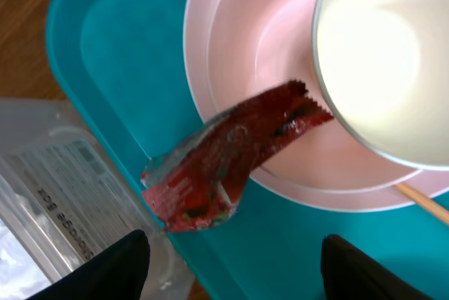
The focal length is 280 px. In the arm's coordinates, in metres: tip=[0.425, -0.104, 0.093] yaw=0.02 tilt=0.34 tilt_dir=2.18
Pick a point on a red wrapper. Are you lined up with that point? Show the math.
Red wrapper: at (195, 180)
Spot straight below the gripper: (257, 186)
Gap right in the image ≈ -0.028 m
Gap up in the image ≈ 0.010 m
Image right, in the arm's axes = (cos(yaw), sin(yaw)) = (cos(0.02), sin(0.02)) = (1.000, 0.020)
Image up, in the arm's axes = (-sin(yaw), cos(yaw)) = (-0.020, 1.000)
Move = gap right × image right + gap up × image up = -0.028 × (1.000, 0.020) + 0.010 × (-0.020, 1.000) = (-0.028, 0.009) m
Goal = tip + move = (0.425, -0.104) + (-0.028, 0.009) = (0.397, -0.095) m
Length of the move = √((-0.028)² + 0.009²) = 0.029 m
Lined up (within 0.02 m)? 0.029 ≥ 0.02, so no
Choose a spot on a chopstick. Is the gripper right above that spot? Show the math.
Chopstick: at (444, 215)
Spot straight below the gripper: (257, 186)
Gap right in the image ≈ 0.097 m
Gap up in the image ≈ -0.007 m
Image right, in the arm's axes = (cos(yaw), sin(yaw)) = (cos(0.02), sin(0.02)) = (1.000, 0.020)
Image up, in the arm's axes = (-sin(yaw), cos(yaw)) = (-0.020, 1.000)
Move = gap right × image right + gap up × image up = 0.097 × (1.000, 0.020) + (-0.007) × (-0.020, 1.000) = (0.097, -0.005) m
Goal = tip + move = (0.425, -0.104) + (0.097, -0.005) = (0.522, -0.109) m
Length of the move = √(0.097² + (-0.005)²) = 0.097 m
Lined up (within 0.02 m)? 0.097 ≥ 0.02, so no
